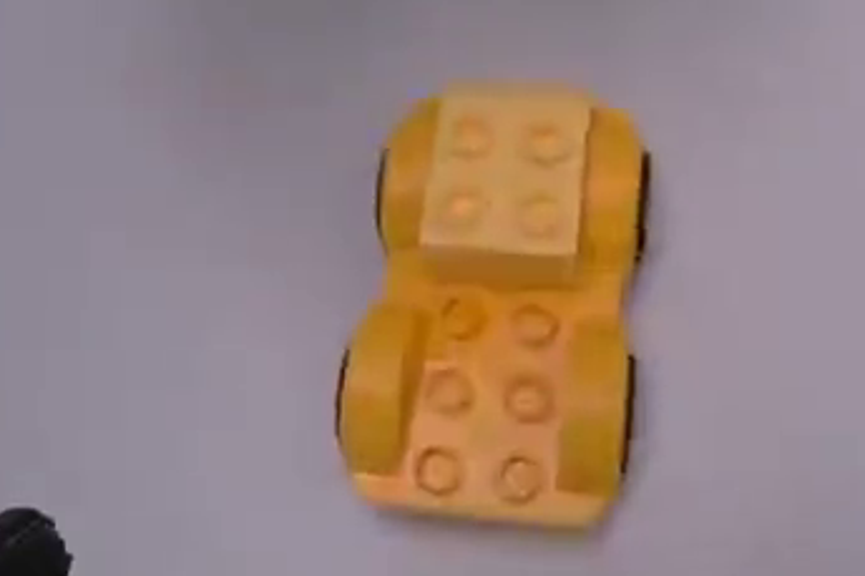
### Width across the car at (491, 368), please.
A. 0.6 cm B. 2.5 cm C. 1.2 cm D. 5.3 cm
D

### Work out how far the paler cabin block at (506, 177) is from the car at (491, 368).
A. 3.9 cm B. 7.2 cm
A

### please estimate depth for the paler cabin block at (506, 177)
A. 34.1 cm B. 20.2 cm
B

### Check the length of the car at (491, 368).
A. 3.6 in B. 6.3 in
A

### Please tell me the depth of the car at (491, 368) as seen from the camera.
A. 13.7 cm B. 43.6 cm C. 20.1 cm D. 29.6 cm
C

